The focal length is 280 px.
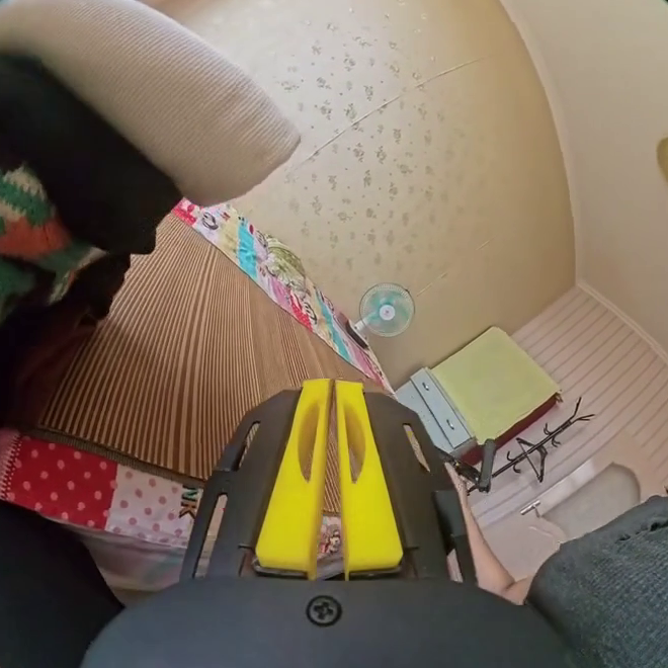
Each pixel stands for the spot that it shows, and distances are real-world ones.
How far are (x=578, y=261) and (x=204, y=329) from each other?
4.642 meters

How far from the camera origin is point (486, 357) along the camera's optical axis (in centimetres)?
318.1

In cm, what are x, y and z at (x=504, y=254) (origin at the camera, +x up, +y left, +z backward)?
(95.4, -187.1, -283.5)

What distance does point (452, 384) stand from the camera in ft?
10.638

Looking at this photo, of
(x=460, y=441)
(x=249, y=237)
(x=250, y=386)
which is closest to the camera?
(x=250, y=386)

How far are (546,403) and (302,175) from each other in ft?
10.882

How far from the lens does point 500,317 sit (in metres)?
3.358

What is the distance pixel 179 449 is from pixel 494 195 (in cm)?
312.5

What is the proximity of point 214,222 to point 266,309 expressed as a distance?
2.066 feet

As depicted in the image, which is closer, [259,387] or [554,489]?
[259,387]

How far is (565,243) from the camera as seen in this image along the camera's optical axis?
2956 mm

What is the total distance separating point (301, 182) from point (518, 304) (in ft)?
9.942

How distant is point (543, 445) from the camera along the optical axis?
2602 millimetres

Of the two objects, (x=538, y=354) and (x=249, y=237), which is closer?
(x=249, y=237)

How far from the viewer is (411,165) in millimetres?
2104

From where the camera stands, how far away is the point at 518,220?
2.622 metres

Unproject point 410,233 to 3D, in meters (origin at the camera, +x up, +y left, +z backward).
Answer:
(0.915, -0.670, -2.460)

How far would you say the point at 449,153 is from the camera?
2.102 metres

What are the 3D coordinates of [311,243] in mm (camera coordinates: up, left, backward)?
(736, 181, -2281)

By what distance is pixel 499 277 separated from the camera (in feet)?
9.863

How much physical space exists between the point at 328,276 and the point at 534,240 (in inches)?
98.03

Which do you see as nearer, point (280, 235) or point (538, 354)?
point (280, 235)

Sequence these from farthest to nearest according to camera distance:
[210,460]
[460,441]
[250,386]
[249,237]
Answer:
[460,441] > [249,237] > [250,386] > [210,460]
